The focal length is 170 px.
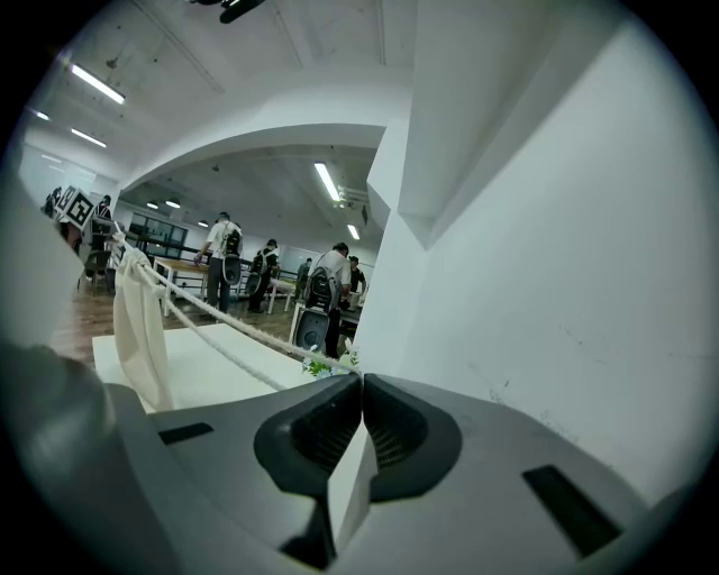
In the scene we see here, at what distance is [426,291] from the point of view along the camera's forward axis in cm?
53.9

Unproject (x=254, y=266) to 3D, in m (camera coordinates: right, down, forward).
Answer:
(-2.442, -0.511, 3.454)

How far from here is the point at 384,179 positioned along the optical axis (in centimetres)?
74.1

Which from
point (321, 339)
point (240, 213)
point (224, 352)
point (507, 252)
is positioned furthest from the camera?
point (240, 213)

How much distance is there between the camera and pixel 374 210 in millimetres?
993

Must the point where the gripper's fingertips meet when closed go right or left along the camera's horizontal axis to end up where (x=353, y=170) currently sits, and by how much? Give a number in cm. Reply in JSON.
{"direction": "left", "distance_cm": 18.2}

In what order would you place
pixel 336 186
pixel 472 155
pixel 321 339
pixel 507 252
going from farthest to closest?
1. pixel 336 186
2. pixel 321 339
3. pixel 472 155
4. pixel 507 252

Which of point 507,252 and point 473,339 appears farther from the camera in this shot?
point 473,339

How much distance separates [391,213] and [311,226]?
16.921 ft

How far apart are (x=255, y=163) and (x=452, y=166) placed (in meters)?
4.80

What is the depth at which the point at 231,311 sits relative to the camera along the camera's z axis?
3004mm

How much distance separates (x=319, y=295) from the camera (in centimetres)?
174.1

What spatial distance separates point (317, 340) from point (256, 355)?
1175mm

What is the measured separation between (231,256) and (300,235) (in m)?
3.16

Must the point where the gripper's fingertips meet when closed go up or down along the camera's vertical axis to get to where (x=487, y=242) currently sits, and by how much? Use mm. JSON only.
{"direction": "up", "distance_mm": 126}

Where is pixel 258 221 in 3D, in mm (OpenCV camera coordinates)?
(-3540, -2311, 5071)

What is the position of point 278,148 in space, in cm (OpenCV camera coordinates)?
(-177.6, -296.0, 275.4)

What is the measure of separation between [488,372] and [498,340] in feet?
0.12

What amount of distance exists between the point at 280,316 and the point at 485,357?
14.296 ft

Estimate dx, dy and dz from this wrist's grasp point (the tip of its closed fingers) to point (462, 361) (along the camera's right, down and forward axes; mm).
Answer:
(149, 50, 106)

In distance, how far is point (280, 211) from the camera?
5.14 m

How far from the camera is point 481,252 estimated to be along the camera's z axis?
236 mm

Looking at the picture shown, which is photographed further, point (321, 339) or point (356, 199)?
point (356, 199)

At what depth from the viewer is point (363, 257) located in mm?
5222

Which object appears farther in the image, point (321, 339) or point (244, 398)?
point (321, 339)

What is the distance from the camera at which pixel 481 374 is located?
16.1cm

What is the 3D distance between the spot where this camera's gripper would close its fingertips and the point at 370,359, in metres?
0.64
